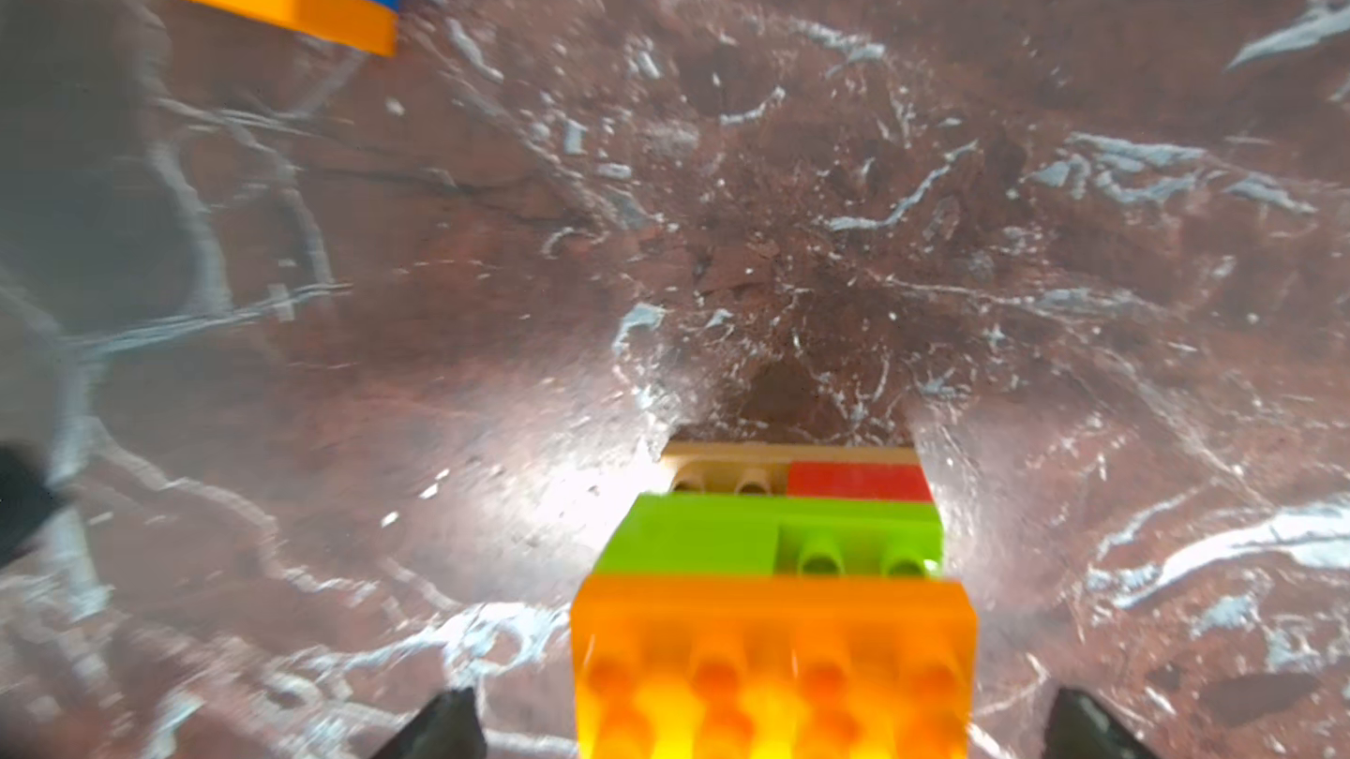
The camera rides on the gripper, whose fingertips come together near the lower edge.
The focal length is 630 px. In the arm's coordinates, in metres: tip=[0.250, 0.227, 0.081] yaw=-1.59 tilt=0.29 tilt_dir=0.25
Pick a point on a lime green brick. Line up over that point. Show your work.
Lime green brick: pixel (682, 533)
Going straight down, the gripper lands at: (763, 709)
Error right in the image ≈ -0.017 m
Error up in the image ≈ 0.015 m
Image right, in the arm's axes = (cos(yaw), sin(yaw)) = (cos(-1.59), sin(-1.59)) = (-0.019, -1.000)
Image up, in the arm's axes = (-sin(yaw), cos(yaw)) = (1.000, -0.019)
Move = error right × image right + error up × image up = -0.017 × (-0.019, -1.000) + 0.015 × (1.000, -0.019) = (0.015, 0.017) m
Goal = tip + move = (0.250, 0.227) + (0.015, 0.017) = (0.265, 0.244) m
Distance to move = √(0.015² + 0.017²) = 0.023 m
Already lined up (within 0.02 m)? 0.023 ≥ 0.02, so no
